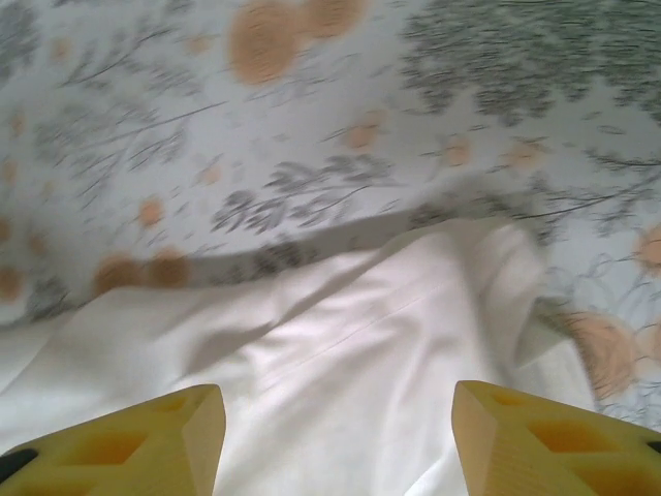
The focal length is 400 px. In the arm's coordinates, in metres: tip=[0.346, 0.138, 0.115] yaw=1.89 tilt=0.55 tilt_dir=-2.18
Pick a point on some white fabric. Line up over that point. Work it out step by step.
White fabric: pixel (338, 357)
Going straight down, the gripper lands at: (396, 336)
Gap right in the image ≈ -0.024 m
Gap up in the image ≈ -0.010 m
Image right, in the arm's axes = (cos(yaw), sin(yaw)) = (cos(1.89), sin(1.89)) = (-0.314, 0.949)
Image up, in the arm's axes = (-sin(yaw), cos(yaw)) = (-0.949, -0.314)
Move = gap right × image right + gap up × image up = -0.024 × (-0.314, 0.949) + (-0.010) × (-0.949, -0.314) = (0.017, -0.020) m
Goal = tip + move = (0.346, 0.138) + (0.017, -0.020) = (0.363, 0.118) m
Length of the move = √(0.017² + (-0.020)²) = 0.026 m
Lined up before moving (within 0.02 m)? 0.026 ≥ 0.02, so no
